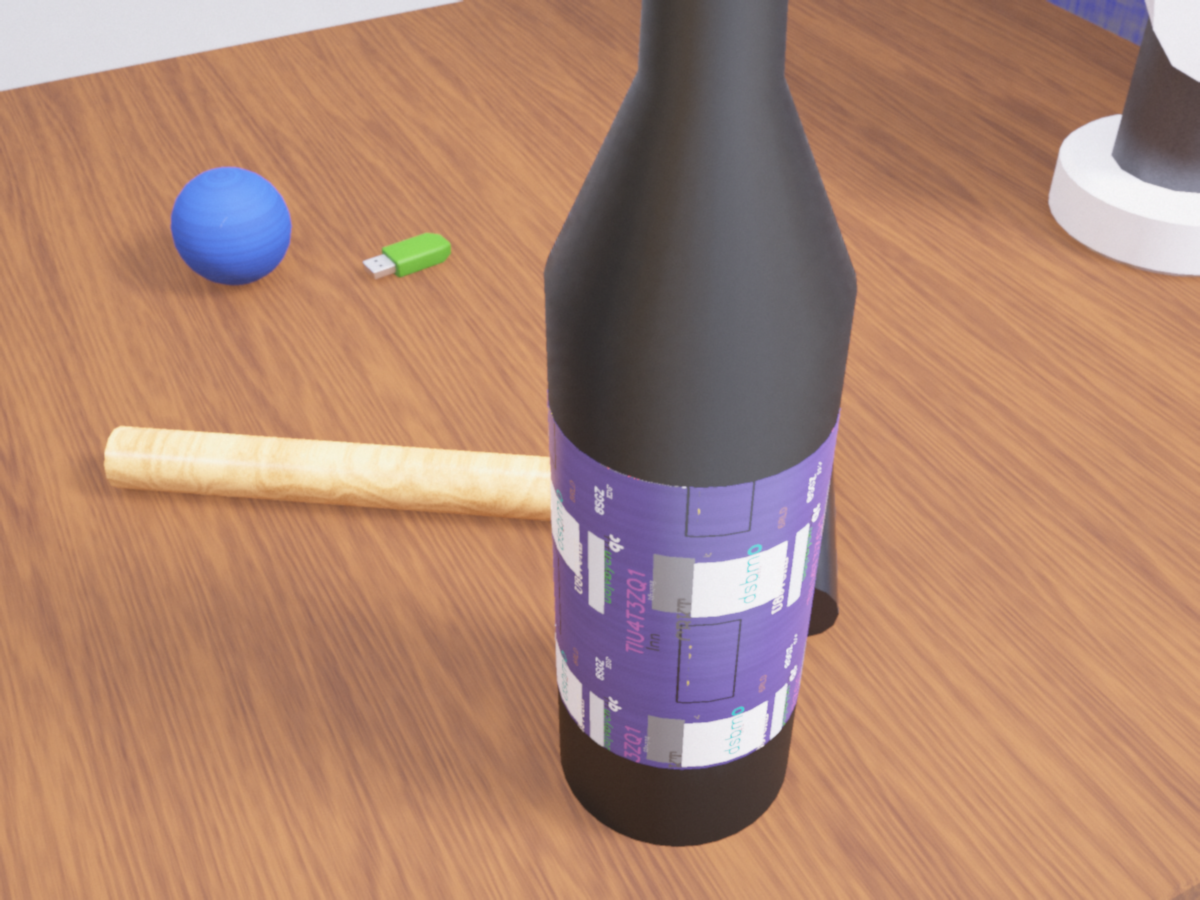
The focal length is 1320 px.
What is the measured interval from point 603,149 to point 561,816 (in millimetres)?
222

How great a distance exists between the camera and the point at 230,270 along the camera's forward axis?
24.77 inches

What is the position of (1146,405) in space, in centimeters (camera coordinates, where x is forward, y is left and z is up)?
(58.1, -24.1, 2.0)

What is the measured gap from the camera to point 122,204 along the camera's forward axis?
0.718 metres

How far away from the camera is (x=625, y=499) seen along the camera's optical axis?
323 mm

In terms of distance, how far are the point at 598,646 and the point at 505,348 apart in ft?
0.898

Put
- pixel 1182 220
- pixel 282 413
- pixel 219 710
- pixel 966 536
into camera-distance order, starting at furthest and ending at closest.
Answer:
1. pixel 1182 220
2. pixel 282 413
3. pixel 966 536
4. pixel 219 710

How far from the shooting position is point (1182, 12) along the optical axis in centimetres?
58.8

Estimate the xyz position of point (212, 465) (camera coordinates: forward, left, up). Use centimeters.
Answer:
(51.9, 15.3, -0.6)

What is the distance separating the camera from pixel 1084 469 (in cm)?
54.9

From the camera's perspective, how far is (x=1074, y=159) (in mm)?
683

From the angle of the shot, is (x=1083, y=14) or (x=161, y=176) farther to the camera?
(x=1083, y=14)

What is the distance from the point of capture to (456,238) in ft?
2.266

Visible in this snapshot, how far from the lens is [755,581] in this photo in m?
0.340

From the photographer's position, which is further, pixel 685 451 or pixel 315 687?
pixel 315 687

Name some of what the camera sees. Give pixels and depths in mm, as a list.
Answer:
- ball (231, 226): 618 mm

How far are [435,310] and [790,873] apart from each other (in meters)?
0.337

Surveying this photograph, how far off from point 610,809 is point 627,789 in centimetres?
1.6
